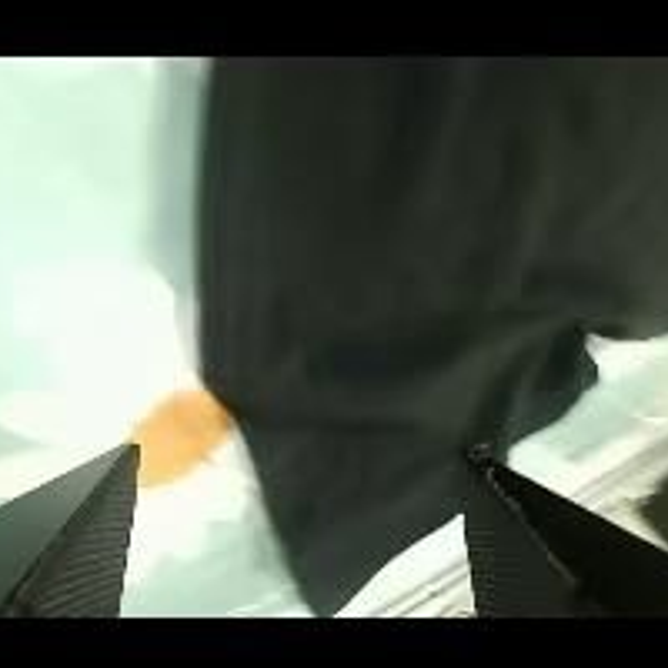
the surface at (172, 178) observed depth	0.176 meters
the surface at (646, 529) range from camera	0.659 meters
the surface at (439, 379) depth (from camera)	0.306 meters
deeper of the surface at (108, 359) and the surface at (556, 295)	the surface at (556, 295)
the surface at (172, 419) ↔ the surface at (108, 359) distance	0.035 meters
distance from the surface at (8, 489) to the surface at (556, 295)	0.226 meters
measured depth of the surface at (172, 419)	0.221 meters
spatial distance the surface at (646, 529) to the surface at (172, 178)	0.596 meters
